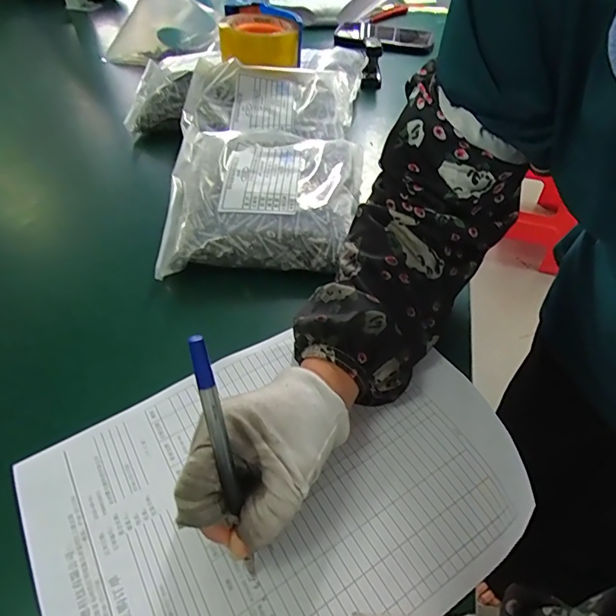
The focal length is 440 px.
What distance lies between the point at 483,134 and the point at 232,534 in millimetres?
260

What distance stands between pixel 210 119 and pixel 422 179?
300 millimetres

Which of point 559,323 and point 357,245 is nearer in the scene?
point 357,245

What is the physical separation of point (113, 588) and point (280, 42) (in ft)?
1.879

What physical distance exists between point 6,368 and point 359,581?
18.66 inches

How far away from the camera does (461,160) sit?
10.92 inches

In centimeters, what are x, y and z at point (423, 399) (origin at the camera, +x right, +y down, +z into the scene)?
(8.2, 6.5, 31.2)

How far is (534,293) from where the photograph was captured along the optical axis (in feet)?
4.280

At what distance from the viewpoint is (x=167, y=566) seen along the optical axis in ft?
0.808

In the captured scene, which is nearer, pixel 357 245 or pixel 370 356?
pixel 370 356

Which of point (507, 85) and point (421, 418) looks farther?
point (421, 418)

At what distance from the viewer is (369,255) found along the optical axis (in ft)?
0.957

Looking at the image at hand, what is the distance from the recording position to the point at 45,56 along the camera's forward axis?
700mm

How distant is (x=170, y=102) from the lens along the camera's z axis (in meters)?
0.544

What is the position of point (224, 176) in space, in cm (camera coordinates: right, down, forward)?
(-7.8, -12.2, 41.0)

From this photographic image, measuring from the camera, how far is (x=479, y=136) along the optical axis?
0.260 m

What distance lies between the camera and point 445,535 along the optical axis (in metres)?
0.255

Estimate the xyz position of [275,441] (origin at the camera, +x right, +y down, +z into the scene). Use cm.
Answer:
(-1.7, 6.8, 22.6)

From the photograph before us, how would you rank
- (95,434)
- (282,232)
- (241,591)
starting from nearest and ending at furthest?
(241,591)
(95,434)
(282,232)

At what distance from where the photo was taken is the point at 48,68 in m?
0.705

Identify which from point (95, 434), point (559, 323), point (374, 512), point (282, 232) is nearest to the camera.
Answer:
point (374, 512)

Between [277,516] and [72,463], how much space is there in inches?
6.05

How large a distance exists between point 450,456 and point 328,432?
0.307 feet
